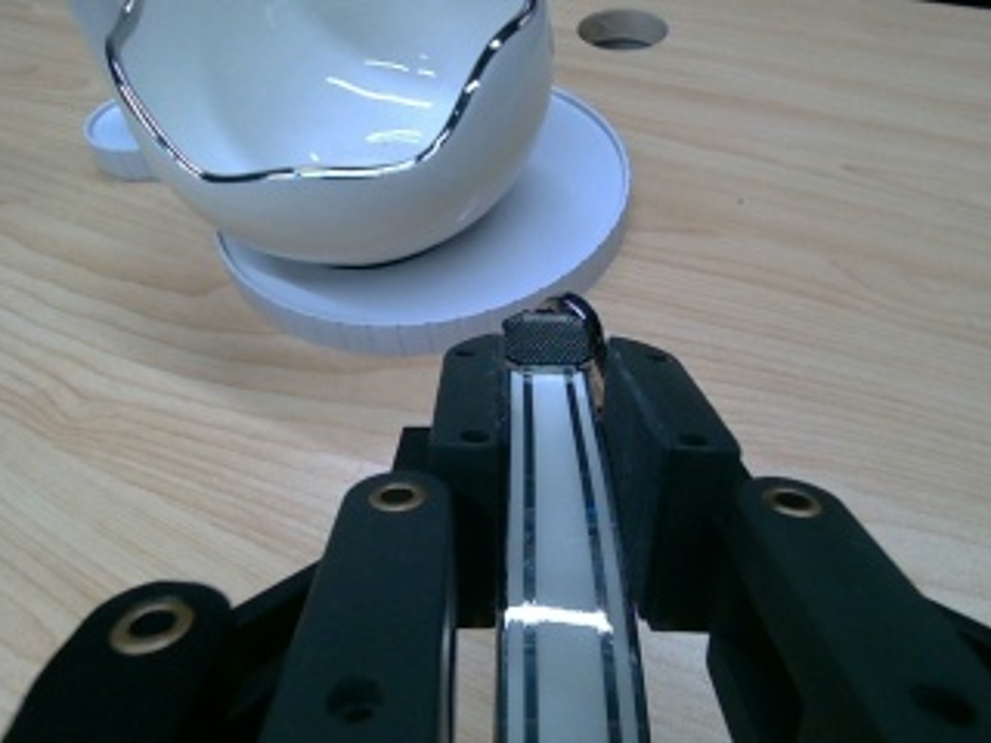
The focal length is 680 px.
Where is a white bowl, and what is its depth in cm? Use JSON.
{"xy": [336, 116], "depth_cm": 26.9}
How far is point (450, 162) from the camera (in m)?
0.188
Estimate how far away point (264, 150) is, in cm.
26.2
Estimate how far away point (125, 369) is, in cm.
23.7
